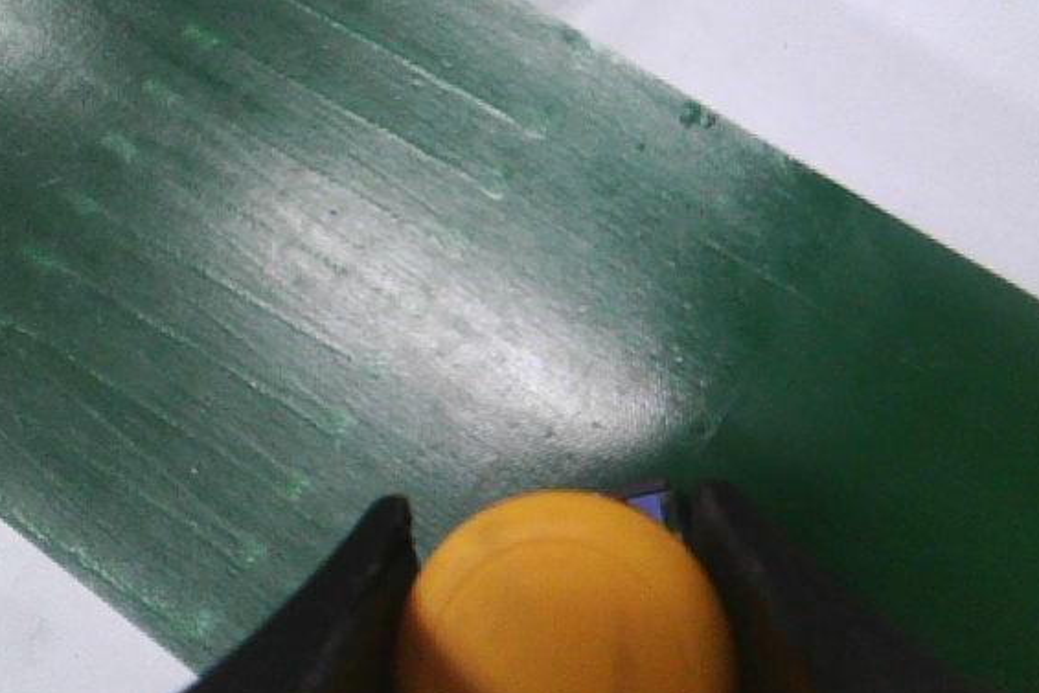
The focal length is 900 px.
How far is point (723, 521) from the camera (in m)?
0.101
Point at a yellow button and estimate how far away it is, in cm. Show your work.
Pixel: (565, 649)
Edge pixels: (401, 634), (729, 634)
Size in pixels = 729 - 401 = 328 px
True size ~ 3.3 cm
Depth = focal length * true size / size in pixels = 900 * 3.3 / 328 = 9.1 cm
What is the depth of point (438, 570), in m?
0.096
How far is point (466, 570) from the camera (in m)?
0.094
